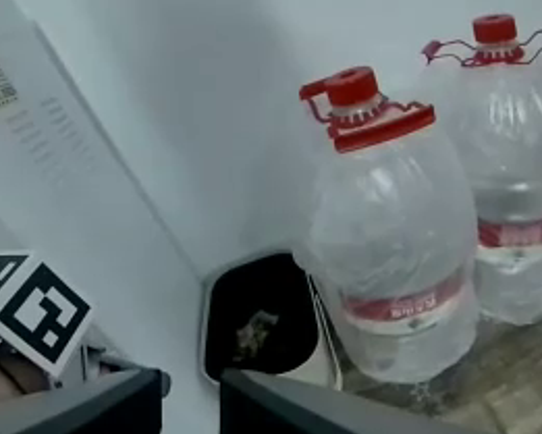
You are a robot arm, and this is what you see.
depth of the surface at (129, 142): 46.5 centimeters
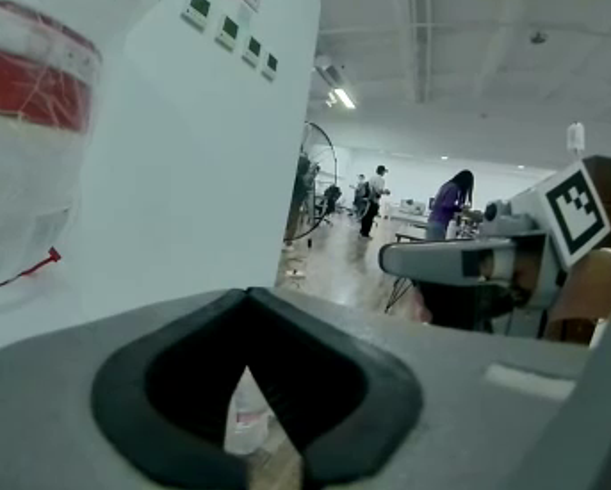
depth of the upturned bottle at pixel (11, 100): 11.7 centimeters
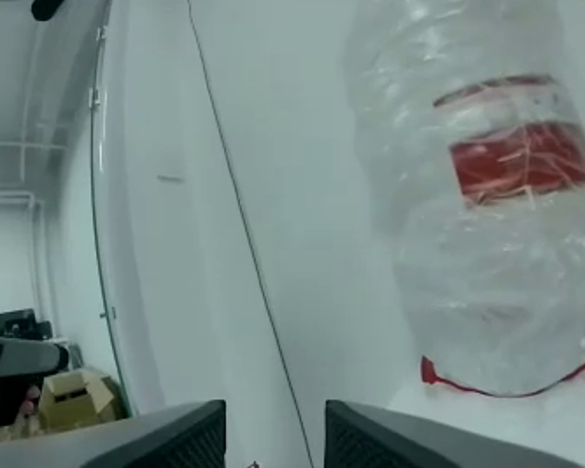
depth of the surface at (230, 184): 71.7 centimeters
